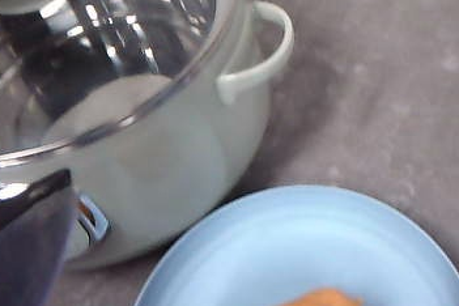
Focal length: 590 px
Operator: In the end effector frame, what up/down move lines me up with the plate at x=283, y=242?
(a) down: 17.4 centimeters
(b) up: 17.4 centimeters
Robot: a
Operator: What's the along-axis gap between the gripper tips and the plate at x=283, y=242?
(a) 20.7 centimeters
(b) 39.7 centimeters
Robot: a
